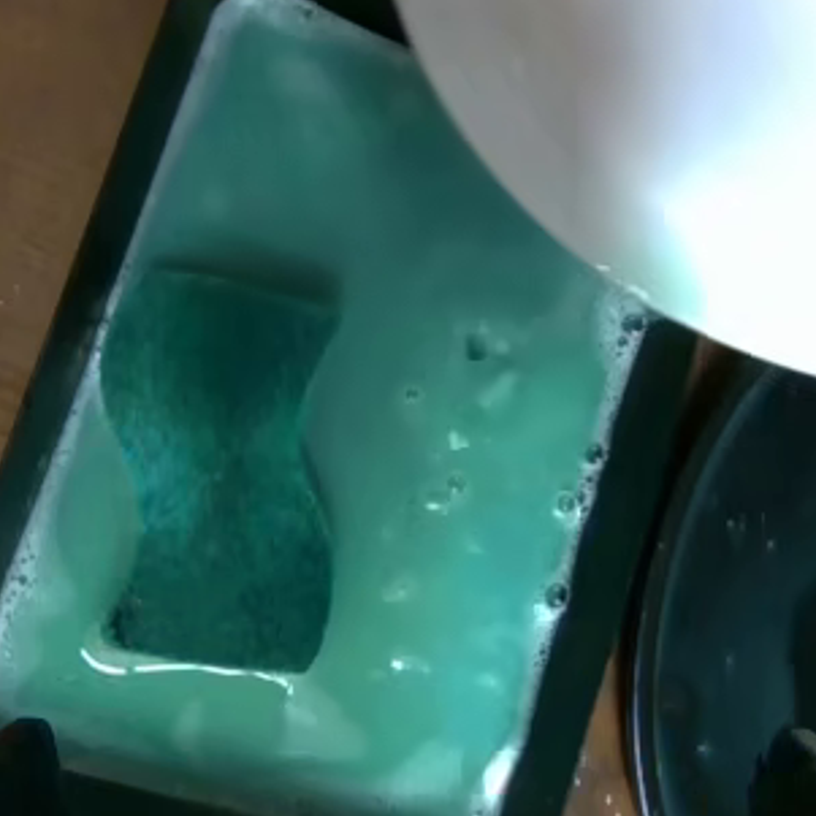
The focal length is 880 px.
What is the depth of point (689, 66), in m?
0.164
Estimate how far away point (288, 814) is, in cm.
27.9
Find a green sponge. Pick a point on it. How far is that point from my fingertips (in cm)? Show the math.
Where the fingertips would meet: pixel (402, 770), depth ≈ 9.5 cm
Green sponge: pixel (215, 348), depth ≈ 25.7 cm
Ahead = object depth - fingertip depth = 25.7 - 9.5 = 16.2 cm
Right of the fingertips ≈ -5.6 cm
Down from the fingertips ≈ -6.6 cm
Straight-line distance = sqrt(ahead^2 + right^2 + down^2) = sqrt(16.2^2 + (-5.6)^2 + (-6.6)^2) = 18.4 cm
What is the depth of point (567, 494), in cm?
30.6
